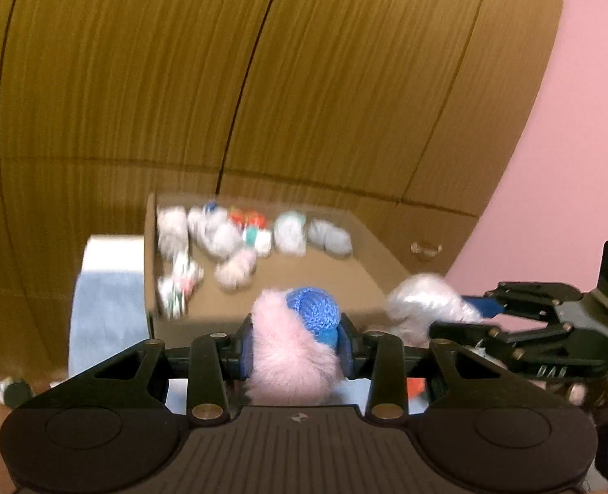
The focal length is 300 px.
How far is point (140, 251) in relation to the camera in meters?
0.33

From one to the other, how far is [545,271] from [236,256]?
0.68 metres

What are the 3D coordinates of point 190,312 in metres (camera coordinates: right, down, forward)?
(-0.111, 0.064, 0.279)

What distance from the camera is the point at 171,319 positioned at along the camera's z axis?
217mm

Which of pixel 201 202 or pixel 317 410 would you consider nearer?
pixel 317 410

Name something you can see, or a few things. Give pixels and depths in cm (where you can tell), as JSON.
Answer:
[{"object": "cardboard box", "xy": [149, 260], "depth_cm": 25.6}, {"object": "pink wall", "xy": [564, 178]}]

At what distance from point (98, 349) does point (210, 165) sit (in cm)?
26.5

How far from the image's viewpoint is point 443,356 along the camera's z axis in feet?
0.27

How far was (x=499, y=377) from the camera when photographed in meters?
0.06

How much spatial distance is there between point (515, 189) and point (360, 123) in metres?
0.48

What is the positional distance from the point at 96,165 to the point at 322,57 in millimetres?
322

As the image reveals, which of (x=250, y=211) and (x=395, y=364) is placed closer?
(x=395, y=364)

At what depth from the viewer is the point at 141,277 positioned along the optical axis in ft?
0.98

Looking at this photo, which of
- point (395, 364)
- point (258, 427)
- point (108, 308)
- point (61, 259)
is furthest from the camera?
point (61, 259)

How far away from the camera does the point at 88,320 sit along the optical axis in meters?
0.22

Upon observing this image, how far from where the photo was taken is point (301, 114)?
0.38m

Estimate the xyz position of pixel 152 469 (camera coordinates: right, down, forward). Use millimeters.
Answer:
(-27, 39, 38)

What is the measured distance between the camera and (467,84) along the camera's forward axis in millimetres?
453
